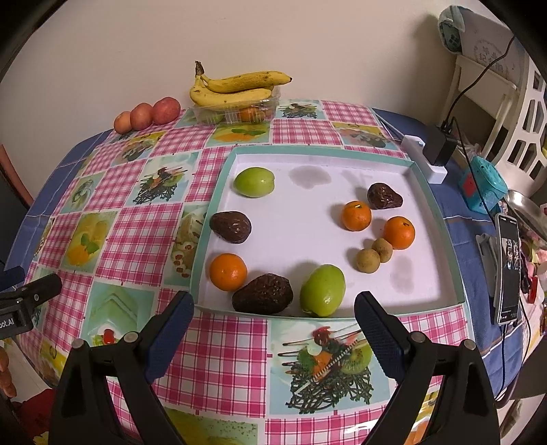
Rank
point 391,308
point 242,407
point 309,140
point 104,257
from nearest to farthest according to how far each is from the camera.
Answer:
point 242,407 < point 391,308 < point 104,257 < point 309,140

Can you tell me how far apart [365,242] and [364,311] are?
0.493ft

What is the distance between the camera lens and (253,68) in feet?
1.316

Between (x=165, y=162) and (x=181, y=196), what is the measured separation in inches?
4.32

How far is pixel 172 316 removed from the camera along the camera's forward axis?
0.081 metres

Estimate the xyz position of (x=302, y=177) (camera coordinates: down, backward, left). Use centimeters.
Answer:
(-8.1, -28.5, -4.2)

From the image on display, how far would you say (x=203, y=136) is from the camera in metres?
0.361

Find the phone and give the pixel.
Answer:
(508, 270)

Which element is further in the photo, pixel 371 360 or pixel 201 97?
pixel 201 97

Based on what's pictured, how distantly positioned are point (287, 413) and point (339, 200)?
247 millimetres

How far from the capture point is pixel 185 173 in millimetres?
311

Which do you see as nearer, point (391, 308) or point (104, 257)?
point (391, 308)

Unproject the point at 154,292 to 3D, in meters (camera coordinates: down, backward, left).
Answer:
(0.064, -0.203, 0.132)

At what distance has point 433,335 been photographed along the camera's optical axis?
0.524 feet

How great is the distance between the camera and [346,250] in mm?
221

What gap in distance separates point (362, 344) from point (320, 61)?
0.571 metres

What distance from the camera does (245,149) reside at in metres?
0.290

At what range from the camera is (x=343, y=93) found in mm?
438
